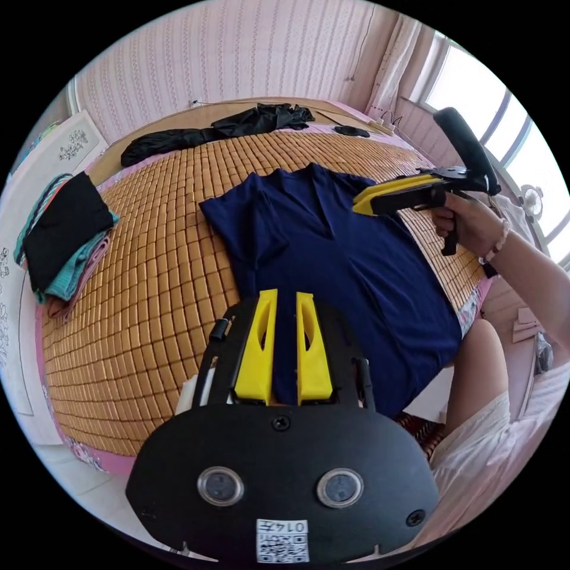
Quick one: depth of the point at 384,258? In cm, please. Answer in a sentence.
The point at 384,258 appears at a camera distance of 32.9 centimeters.
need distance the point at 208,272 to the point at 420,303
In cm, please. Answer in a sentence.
A string stretched from the point at 208,272 to the point at 420,303 would measure 43.6 centimeters.
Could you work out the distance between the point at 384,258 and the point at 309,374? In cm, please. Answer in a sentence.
The actual distance between the point at 384,258 and the point at 309,374 is close to 34.8 centimeters.
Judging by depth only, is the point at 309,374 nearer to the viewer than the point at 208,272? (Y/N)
Y.
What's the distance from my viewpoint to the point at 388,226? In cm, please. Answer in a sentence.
Along the camera's viewing axis, the point at 388,226 is 36.8 centimeters out.
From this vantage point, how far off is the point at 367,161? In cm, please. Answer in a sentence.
The point at 367,161 has a depth from the camera of 51.1 centimeters.
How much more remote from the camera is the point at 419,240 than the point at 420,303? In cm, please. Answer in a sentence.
Relative to the point at 420,303, the point at 419,240 is further back by 7.5 centimeters.
